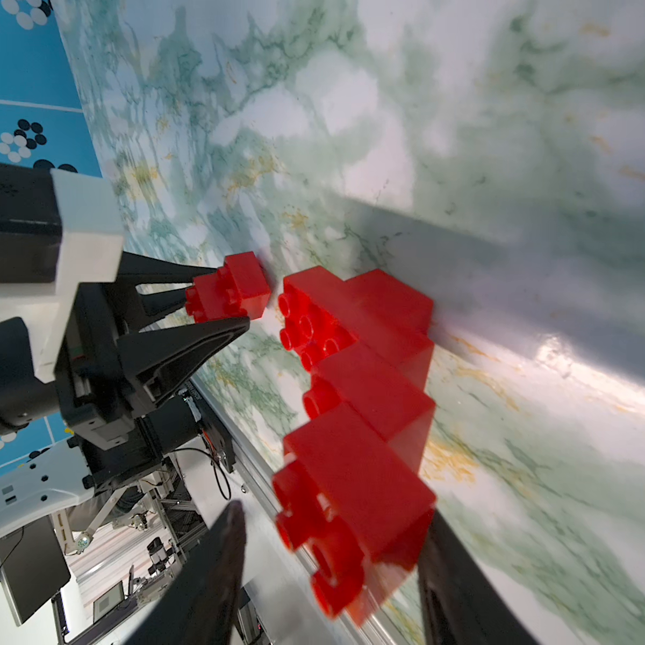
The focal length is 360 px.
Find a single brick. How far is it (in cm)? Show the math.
Pixel: (230, 285)
Opposite edges: (226, 257), (229, 317)
Apparent size = √((229 − 226)² + (317 − 257)²) = 60 px
True size ≈ 3.5 cm
Distance from the camera = focal length × true size / apparent size = 360 × 3.5 / 60 = 21.0 cm
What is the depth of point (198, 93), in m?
0.22
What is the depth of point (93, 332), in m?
0.18
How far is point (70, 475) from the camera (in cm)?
40.8
